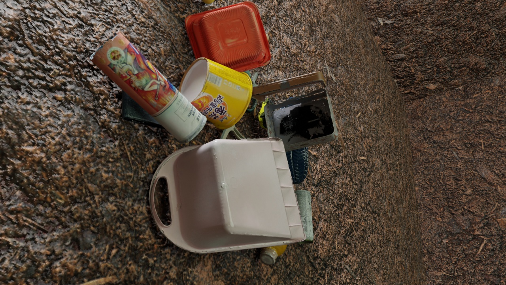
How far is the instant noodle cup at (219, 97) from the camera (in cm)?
78.1
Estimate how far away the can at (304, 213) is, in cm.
105.0
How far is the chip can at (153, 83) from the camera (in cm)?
64.1
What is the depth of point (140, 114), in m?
0.682
